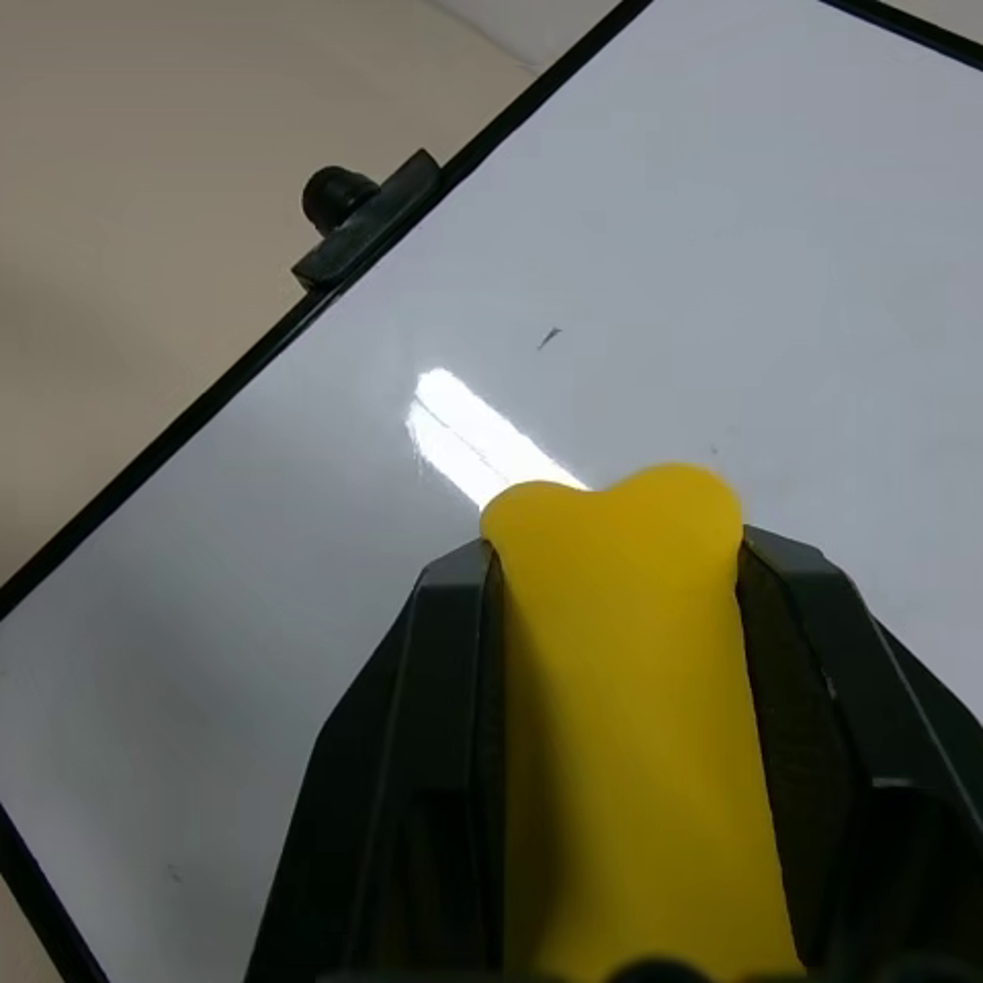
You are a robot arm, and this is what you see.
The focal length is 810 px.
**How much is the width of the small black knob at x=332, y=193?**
Approx. 12 mm.

